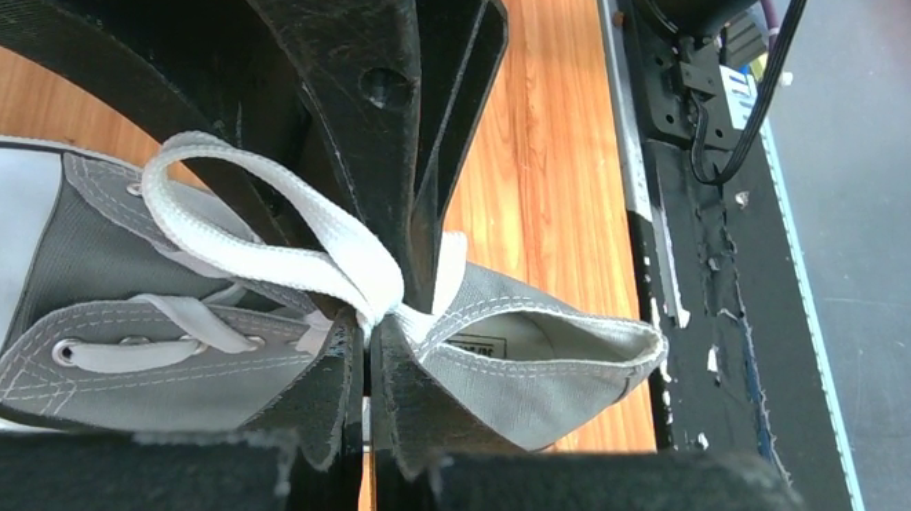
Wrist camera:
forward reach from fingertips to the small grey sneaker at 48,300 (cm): 1
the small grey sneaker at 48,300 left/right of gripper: left
